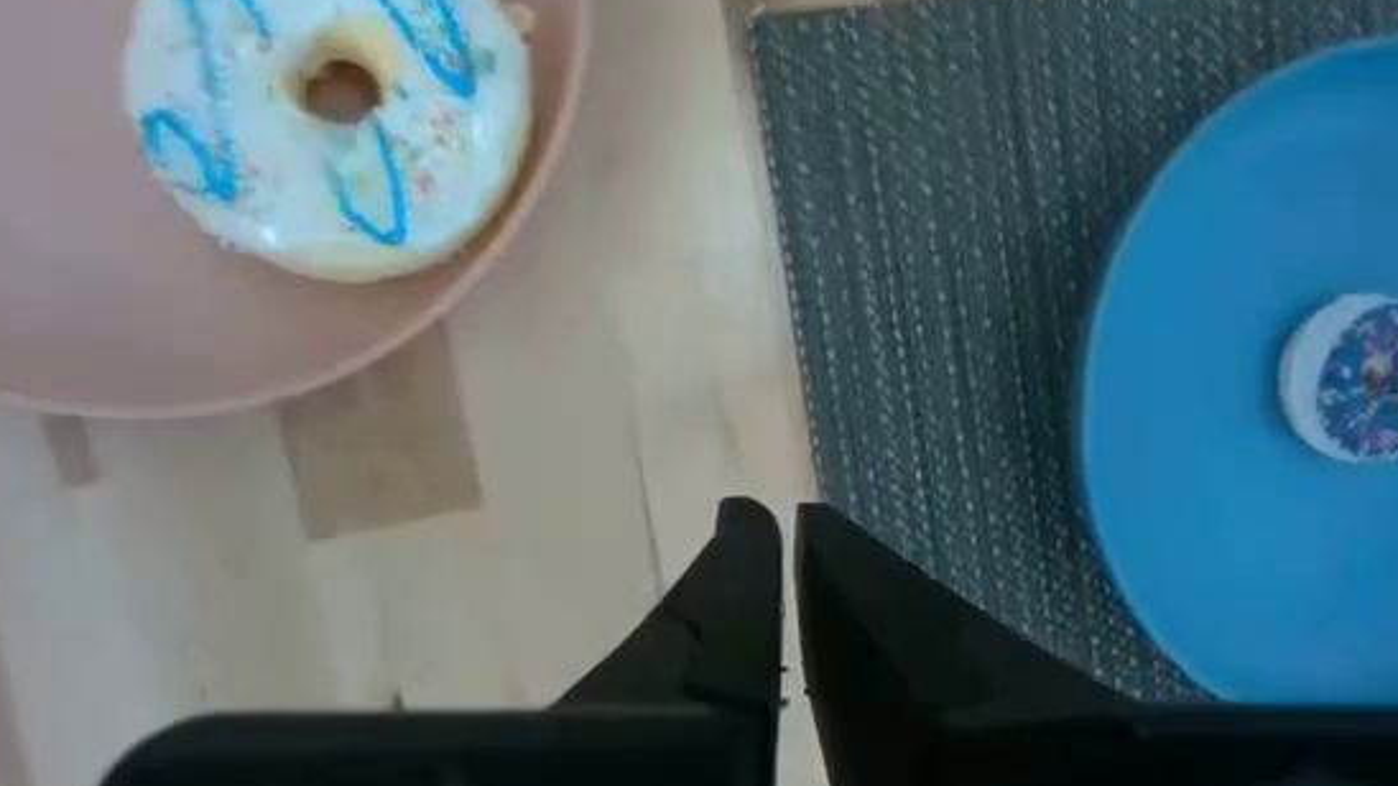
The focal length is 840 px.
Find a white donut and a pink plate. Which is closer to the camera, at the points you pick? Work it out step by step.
White donut: pixel (281, 6), depth ≈ 15.6 cm
Pink plate: pixel (72, 304), depth ≈ 18.2 cm
Comparison: 15.6 < 18.2
Answer: white donut
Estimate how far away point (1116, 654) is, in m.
0.25
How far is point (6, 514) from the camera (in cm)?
19.3
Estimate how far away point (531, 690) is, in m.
0.22
